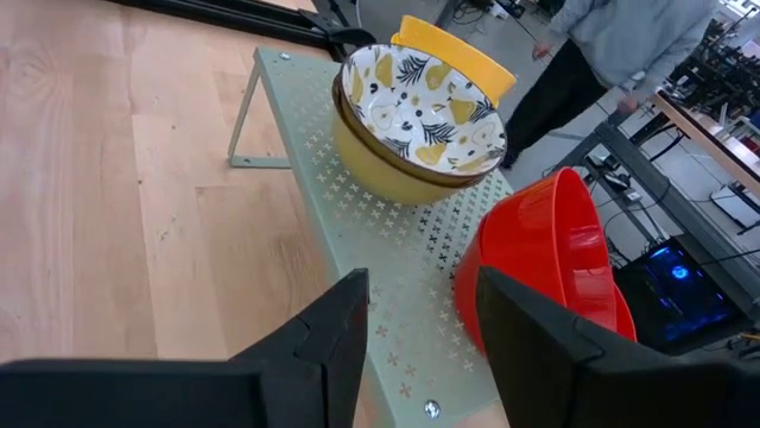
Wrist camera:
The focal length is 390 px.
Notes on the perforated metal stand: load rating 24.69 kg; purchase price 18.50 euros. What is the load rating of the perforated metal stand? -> 24.69 kg
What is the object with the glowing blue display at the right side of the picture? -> It is a dark screen, like a monitor or laptop, showing a blue image.
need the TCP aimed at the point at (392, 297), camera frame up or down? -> Down.
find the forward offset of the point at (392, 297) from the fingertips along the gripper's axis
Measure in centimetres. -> ~10.4 cm.
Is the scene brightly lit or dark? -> Brightly lit
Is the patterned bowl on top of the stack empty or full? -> Empty
